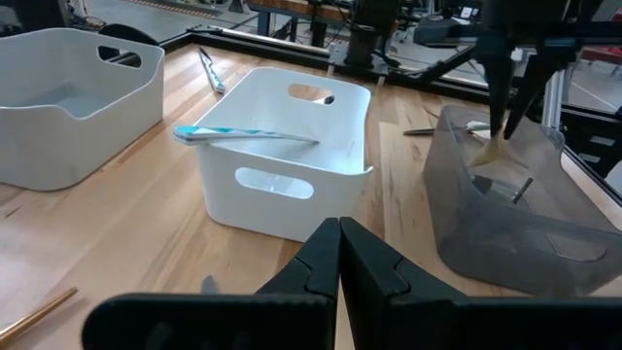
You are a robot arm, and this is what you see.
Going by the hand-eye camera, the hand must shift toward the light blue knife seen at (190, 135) up.
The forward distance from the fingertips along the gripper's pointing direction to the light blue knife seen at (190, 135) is 4 in.
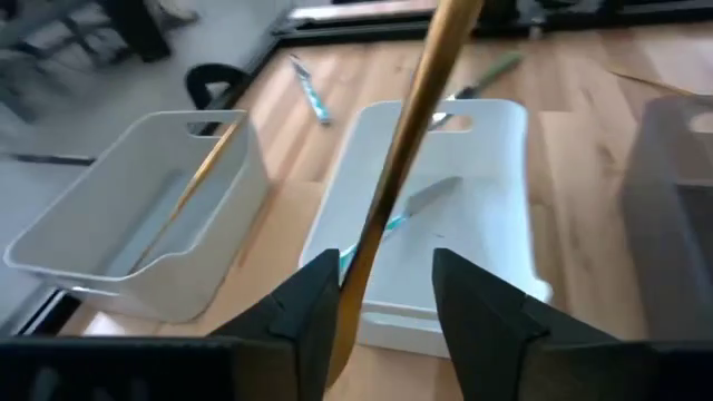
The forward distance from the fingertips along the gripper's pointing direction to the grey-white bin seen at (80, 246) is 8 in.
